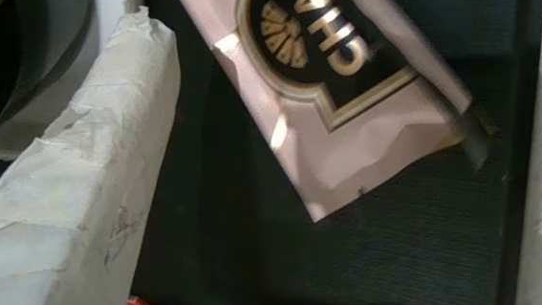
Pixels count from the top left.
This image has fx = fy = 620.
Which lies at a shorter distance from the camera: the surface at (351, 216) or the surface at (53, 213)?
The surface at (53, 213)
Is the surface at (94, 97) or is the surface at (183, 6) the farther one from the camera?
The surface at (183, 6)
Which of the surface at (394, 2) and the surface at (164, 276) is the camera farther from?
The surface at (164, 276)
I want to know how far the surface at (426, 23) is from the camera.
5.7 inches
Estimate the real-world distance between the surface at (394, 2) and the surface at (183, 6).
2.4 inches
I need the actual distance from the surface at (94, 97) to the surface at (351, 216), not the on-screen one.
3.4 inches
